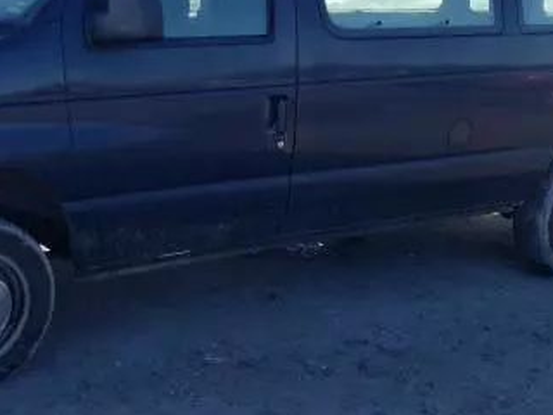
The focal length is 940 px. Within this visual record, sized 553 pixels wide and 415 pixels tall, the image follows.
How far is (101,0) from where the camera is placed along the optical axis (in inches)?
150

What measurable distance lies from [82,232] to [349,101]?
57.2 inches

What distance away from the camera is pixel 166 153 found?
4100 mm

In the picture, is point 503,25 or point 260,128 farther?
point 503,25

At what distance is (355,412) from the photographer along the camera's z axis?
3.90m

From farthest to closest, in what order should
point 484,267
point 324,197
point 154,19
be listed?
point 484,267 > point 324,197 > point 154,19

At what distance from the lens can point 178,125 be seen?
409 centimetres

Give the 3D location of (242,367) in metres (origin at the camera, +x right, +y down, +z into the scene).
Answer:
(-0.15, 0.71, 4.25)

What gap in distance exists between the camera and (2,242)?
380 centimetres

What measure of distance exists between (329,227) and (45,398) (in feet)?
5.47

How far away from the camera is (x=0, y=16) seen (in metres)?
3.84

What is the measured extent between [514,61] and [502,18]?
246 mm

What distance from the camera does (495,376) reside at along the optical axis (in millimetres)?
4324

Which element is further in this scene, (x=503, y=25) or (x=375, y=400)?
(x=503, y=25)

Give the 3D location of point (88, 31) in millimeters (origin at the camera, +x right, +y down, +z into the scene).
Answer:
(-770, -720, 3785)

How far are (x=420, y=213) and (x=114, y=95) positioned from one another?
1.98 metres

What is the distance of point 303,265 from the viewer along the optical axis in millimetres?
5673

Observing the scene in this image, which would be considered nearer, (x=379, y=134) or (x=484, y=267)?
(x=379, y=134)

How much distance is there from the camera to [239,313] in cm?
488

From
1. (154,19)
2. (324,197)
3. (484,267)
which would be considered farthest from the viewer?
(484,267)

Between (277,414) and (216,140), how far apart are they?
4.00ft

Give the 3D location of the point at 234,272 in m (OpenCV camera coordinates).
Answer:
(-0.25, 0.37, 5.49)

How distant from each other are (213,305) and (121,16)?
183 cm
